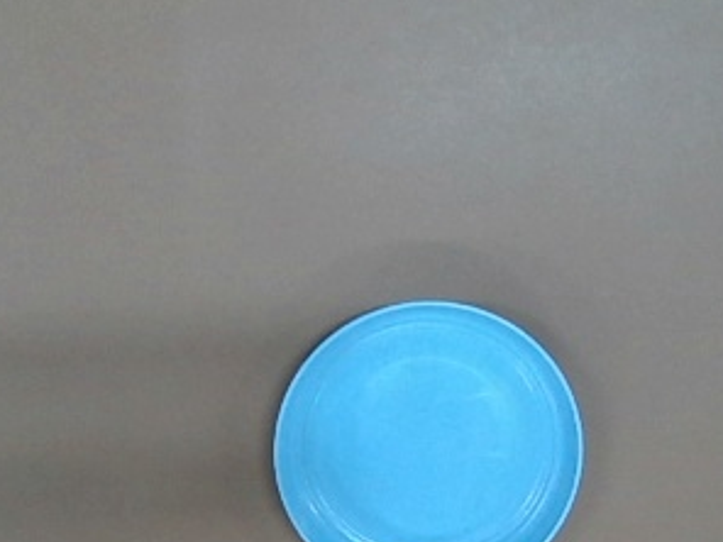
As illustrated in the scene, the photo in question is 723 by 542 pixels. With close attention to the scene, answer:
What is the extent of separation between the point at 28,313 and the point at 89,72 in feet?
0.525

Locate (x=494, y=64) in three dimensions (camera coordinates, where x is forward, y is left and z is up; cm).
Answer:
(60.0, -8.3, 12.8)

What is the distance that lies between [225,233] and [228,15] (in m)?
0.135

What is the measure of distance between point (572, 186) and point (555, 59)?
80mm

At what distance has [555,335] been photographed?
615mm

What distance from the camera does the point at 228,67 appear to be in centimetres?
60.2

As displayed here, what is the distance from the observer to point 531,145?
1.984 feet

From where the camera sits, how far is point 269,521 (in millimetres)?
627

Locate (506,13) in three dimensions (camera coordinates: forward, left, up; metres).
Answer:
(0.598, -0.090, 0.159)

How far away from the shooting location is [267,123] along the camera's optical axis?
60.5cm

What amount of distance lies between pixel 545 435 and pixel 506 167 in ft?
0.575

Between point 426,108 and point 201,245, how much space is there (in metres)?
0.167

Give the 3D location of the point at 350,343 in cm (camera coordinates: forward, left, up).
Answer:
(60.3, 0.7, -4.7)

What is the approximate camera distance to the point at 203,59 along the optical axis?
601 mm

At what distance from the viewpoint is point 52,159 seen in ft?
1.992

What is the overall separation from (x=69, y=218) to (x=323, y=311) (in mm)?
173

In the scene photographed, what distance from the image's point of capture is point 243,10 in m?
0.599

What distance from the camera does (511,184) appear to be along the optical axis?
0.607 m
